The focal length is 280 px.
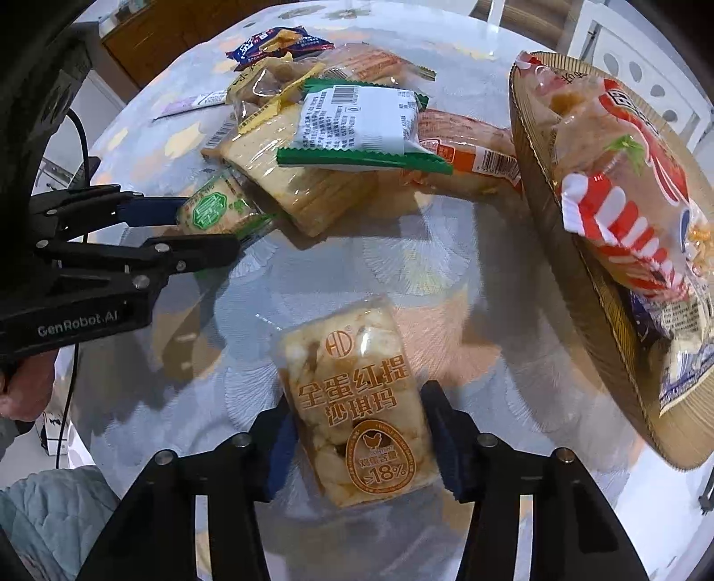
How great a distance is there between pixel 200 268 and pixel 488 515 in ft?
0.44

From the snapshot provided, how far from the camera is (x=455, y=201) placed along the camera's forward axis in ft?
0.38

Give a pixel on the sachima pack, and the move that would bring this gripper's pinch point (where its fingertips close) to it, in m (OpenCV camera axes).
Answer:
(357, 402), offset (-0.001, -0.007, -0.040)

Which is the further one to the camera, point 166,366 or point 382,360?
point 166,366

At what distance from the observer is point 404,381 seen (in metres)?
0.09

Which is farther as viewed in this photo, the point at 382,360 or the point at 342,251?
the point at 342,251

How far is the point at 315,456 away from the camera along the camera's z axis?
8.8 centimetres

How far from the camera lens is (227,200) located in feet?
0.42

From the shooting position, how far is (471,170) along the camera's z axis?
0.363 ft

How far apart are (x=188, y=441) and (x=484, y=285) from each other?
0.515 ft

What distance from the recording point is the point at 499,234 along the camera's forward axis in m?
0.11

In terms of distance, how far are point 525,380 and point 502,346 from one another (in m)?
0.02

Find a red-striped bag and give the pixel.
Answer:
(625, 215)

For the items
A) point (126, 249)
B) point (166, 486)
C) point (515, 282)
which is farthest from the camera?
point (515, 282)

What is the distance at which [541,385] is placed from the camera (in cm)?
9.8

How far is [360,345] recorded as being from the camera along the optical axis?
0.09 metres

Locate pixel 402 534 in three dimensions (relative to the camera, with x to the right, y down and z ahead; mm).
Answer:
(20, 97, 92)

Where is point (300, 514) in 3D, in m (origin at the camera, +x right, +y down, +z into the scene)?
(-0.026, 0.089, 0.097)

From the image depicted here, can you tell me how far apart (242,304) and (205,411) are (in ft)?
0.18
